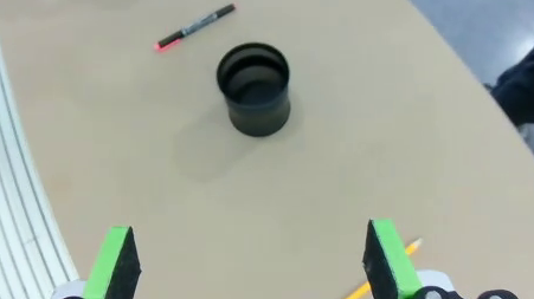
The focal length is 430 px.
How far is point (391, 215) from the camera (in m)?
0.497
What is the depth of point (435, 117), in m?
0.537
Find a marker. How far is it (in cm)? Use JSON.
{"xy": [200, 24], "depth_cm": 62.5}
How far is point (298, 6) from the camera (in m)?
0.625
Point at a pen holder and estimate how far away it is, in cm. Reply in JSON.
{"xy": [252, 72], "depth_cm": 53.3}
